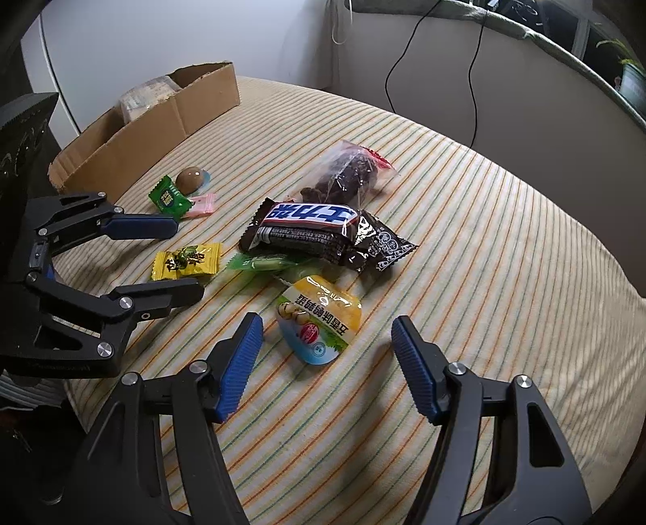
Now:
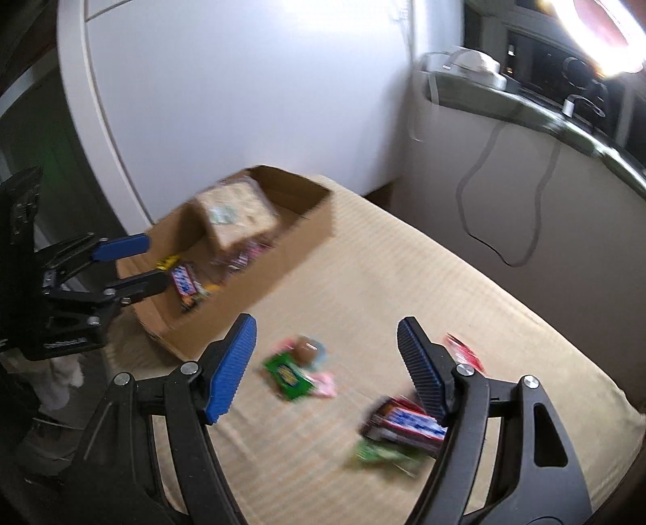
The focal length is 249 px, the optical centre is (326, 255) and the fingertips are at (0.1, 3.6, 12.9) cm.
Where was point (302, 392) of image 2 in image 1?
[182, 215]
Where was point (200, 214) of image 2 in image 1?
[120, 111]
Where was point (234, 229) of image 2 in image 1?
[144, 109]
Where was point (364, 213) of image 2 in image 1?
[273, 87]
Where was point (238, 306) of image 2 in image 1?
[136, 159]
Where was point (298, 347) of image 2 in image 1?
[181, 174]
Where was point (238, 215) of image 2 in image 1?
[149, 100]
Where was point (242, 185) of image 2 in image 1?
[157, 80]
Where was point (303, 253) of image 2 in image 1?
[205, 117]
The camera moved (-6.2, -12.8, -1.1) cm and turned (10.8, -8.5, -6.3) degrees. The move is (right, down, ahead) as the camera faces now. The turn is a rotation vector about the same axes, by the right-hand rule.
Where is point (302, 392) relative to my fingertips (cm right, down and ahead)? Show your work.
Match in image 1: (182, 215)
Lens distortion: too large to triangulate
Estimated depth ≈ 18.9 cm
Right of the camera ≈ -2.1 cm
Down from the camera ≈ 11.7 cm
From the fingertips = (right, down, depth) - fingertips = (-2.1, 11.7, 18.9) - (0.1, 3.6, 12.9) = (-2.2, 8.1, 6.0) cm
Between the fingers? no
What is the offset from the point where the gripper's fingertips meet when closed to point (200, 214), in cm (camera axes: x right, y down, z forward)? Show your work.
Match in image 1: (120, 111)
Lens distortion: too large to triangulate
Estimated depth ≈ 29.3 cm
Right of the camera ≈ -16.5 cm
Down from the camera ≈ -5.3 cm
From the fingertips = (right, down, depth) - fingertips = (-16.5, -5.3, 29.3) - (0.1, 3.6, 12.9) = (-16.6, -8.9, 16.4) cm
Between the fingers? no
